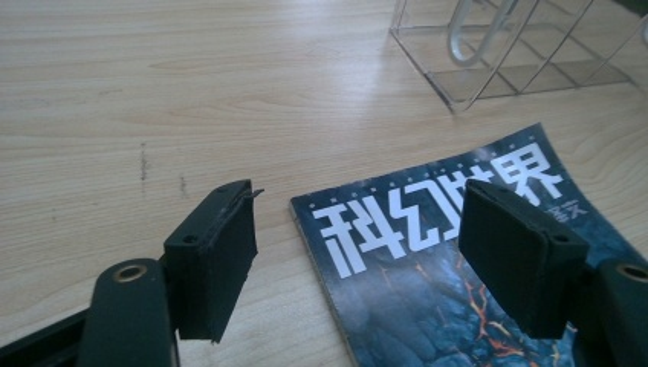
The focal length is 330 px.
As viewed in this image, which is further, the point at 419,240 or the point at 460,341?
the point at 419,240

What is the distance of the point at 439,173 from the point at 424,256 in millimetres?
62

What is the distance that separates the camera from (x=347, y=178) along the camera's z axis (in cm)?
21.3

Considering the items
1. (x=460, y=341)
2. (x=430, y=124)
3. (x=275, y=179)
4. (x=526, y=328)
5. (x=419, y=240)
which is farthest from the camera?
(x=430, y=124)

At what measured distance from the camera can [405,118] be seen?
0.256 m

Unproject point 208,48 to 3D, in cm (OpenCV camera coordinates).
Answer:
(-9.5, -11.2, 27.3)

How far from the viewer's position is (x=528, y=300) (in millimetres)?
73

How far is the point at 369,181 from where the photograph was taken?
0.202 m

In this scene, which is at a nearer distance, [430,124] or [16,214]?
[16,214]

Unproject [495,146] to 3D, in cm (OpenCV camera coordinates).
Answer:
(12.1, -2.6, 23.0)

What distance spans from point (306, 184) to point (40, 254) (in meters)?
0.138

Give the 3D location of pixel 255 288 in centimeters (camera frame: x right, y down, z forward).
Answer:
(-3.3, 5.2, 16.3)

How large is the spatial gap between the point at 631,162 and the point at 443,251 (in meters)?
0.215

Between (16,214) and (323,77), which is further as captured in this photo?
(323,77)

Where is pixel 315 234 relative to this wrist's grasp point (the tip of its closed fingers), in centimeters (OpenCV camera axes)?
(-1.4, 2.1, 6.3)

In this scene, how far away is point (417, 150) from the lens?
23.7 cm

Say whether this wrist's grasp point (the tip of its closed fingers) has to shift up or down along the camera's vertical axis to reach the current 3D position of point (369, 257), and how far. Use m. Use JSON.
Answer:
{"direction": "down", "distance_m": 0.032}

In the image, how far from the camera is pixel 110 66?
0.243m

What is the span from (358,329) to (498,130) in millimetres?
202

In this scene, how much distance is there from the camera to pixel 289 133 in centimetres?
22.8

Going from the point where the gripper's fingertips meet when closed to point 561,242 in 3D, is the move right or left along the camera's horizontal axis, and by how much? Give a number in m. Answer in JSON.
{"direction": "right", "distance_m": 0.038}

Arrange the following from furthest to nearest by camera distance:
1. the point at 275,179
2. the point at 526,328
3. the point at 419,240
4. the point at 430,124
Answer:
the point at 430,124, the point at 275,179, the point at 419,240, the point at 526,328

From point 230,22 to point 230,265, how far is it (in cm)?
28.5

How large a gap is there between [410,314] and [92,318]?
0.449ft

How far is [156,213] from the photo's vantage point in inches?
7.03

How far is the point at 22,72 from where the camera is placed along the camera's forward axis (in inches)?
8.90

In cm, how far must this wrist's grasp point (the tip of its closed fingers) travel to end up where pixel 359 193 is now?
8.4
